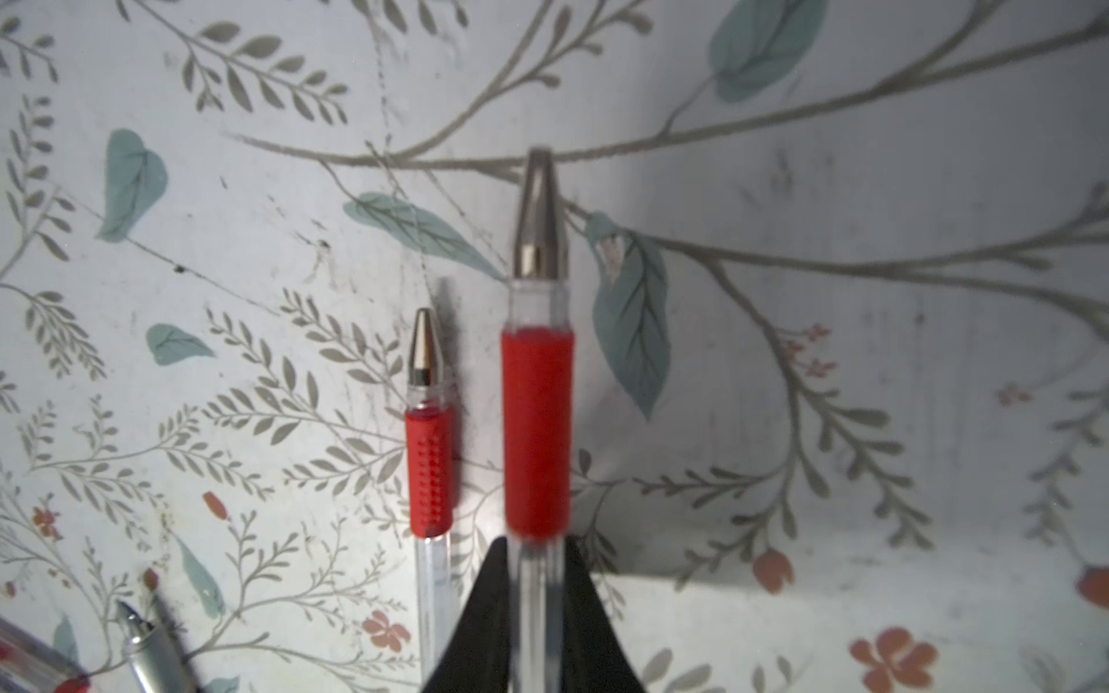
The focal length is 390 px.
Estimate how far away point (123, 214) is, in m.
0.102
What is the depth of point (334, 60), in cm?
8.1
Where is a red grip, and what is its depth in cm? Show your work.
Pixel: (429, 427)
Opposite edges: (428, 408), (430, 537)
Apparent size = sqrt((430 - 428)^2 + (537 - 408)^2) = 129 px
Real size: about 3.0 cm
Depth = focal length * real size / apparent size = 390 * 3.0 / 129 = 9.1 cm
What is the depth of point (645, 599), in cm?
9.4
